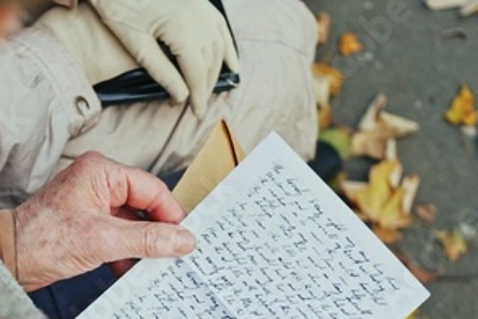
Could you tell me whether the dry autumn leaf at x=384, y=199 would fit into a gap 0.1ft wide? no
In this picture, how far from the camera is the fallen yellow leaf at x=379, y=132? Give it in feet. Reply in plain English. Looks like 4.9ft.
